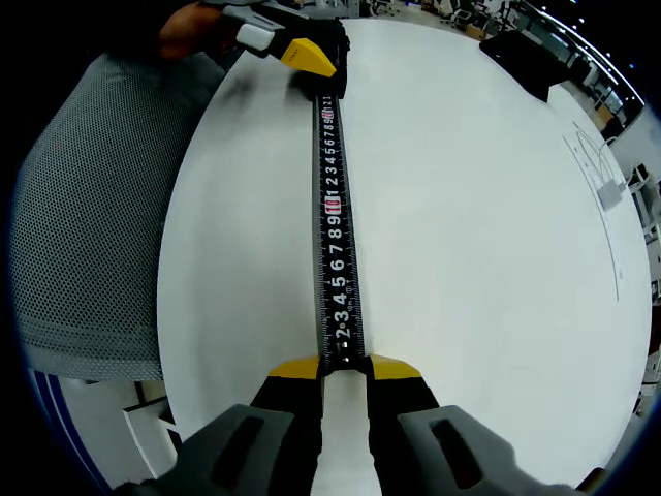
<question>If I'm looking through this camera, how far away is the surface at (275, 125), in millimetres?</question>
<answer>Looks like 179 mm.</answer>
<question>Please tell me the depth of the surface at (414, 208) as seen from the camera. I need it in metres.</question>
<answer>That's 0.149 m.</answer>
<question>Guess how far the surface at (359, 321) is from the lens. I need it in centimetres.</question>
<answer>It's roughly 12.1 cm from the lens.</answer>
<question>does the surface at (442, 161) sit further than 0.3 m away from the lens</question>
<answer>no</answer>
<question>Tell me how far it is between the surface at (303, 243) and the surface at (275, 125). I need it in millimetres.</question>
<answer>The distance is about 127 mm.</answer>
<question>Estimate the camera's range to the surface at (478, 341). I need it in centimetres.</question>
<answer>12.2 cm or so.</answer>
